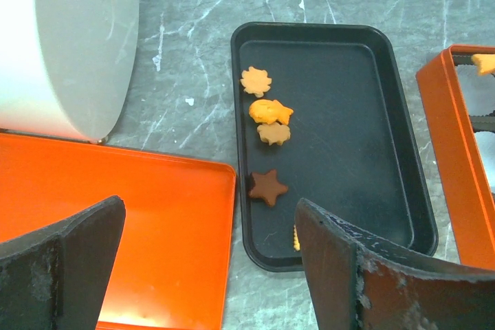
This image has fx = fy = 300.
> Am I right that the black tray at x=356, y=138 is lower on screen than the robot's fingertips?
No.
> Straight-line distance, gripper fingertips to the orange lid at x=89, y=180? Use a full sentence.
The straight-line distance between the gripper tips and the orange lid at x=89, y=180 is 10.4 inches.
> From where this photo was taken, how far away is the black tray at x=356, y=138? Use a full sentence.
The range from the camera to the black tray at x=356, y=138 is 16.3 inches.
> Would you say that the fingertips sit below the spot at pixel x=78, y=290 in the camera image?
No.
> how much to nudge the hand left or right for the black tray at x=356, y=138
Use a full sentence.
The left/right gap between the gripper fingers and the black tray at x=356, y=138 measures 7.6 inches right.
